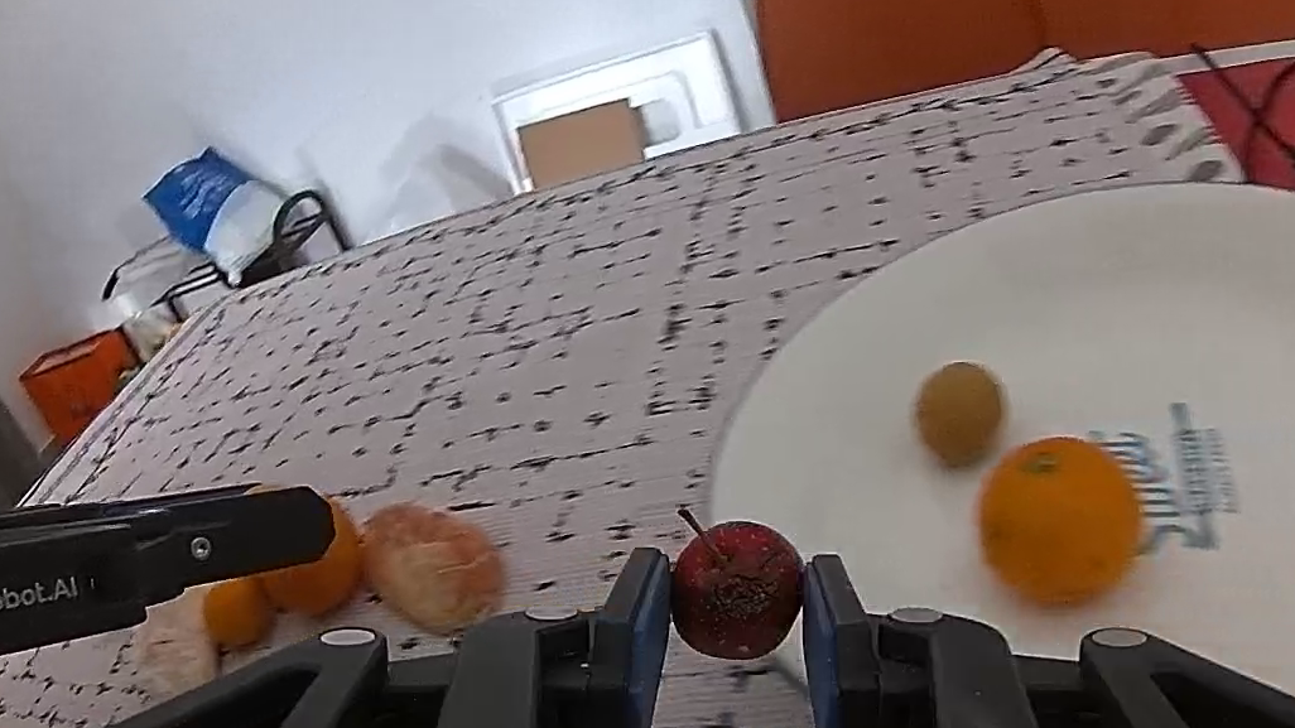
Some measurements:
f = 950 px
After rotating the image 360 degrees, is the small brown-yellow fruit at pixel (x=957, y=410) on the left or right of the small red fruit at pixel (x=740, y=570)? right
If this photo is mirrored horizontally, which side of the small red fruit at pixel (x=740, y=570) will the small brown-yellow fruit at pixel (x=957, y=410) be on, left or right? left
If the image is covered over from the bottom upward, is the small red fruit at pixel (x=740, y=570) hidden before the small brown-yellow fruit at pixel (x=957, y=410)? yes
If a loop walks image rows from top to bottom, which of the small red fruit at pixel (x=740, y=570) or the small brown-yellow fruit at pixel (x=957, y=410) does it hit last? the small red fruit
